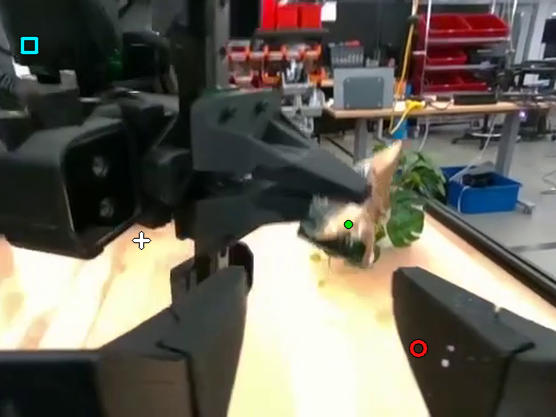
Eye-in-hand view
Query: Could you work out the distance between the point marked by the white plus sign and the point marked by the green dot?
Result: 48.6 cm
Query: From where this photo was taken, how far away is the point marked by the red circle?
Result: 8.8 cm
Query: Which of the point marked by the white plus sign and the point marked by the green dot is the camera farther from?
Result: The point marked by the white plus sign
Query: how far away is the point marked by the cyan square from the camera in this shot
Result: 17.6 cm
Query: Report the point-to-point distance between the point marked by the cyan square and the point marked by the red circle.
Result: 20.6 cm
